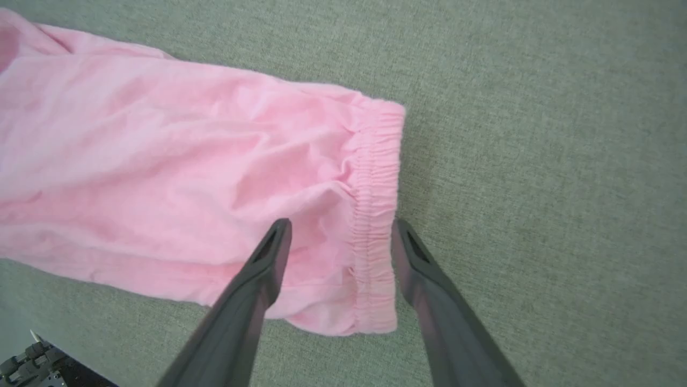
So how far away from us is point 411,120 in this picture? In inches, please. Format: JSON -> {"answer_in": 6.4}
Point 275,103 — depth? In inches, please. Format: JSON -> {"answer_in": 5.8}
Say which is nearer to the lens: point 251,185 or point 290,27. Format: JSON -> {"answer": "point 251,185"}
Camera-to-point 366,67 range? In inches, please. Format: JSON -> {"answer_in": 6.7}
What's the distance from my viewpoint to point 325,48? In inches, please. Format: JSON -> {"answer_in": 6.9}
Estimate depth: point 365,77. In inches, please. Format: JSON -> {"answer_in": 6.6}
